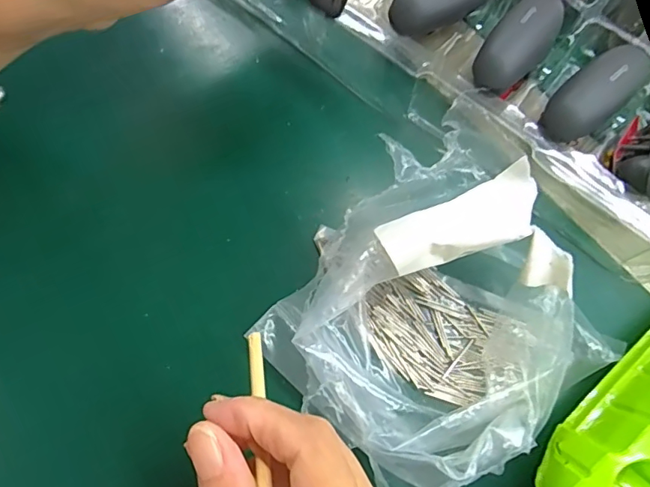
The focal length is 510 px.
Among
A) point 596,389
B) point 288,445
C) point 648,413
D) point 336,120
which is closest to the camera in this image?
point 288,445

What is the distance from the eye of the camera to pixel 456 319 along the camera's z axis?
0.803 ft

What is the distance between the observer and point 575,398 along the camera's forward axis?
22.9 centimetres

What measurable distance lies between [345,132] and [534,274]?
0.402 feet

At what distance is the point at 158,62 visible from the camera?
284 mm

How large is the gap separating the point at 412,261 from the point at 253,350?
73 mm

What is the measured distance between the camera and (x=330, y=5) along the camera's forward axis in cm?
21.8

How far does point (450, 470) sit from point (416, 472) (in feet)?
0.05

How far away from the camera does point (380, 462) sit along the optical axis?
215 mm

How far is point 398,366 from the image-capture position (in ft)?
0.78

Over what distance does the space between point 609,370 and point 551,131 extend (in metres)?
0.11

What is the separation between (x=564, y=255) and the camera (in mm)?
200

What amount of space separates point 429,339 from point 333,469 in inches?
4.22

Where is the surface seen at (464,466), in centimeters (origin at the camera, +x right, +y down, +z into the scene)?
(5.5, 8.8, 20.0)

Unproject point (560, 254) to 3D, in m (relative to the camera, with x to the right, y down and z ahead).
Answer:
(0.092, 0.004, 0.200)

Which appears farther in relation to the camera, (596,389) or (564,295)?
(596,389)

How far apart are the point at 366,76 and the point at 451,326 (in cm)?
14.1

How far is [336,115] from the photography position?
276mm

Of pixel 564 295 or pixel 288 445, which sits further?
pixel 564 295

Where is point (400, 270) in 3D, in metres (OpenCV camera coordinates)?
(0.030, 0.011, 0.200)

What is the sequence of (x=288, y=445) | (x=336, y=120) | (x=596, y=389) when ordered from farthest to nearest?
(x=336, y=120) > (x=596, y=389) > (x=288, y=445)

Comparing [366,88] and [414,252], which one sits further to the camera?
[366,88]

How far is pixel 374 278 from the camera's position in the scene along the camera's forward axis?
8.06 inches
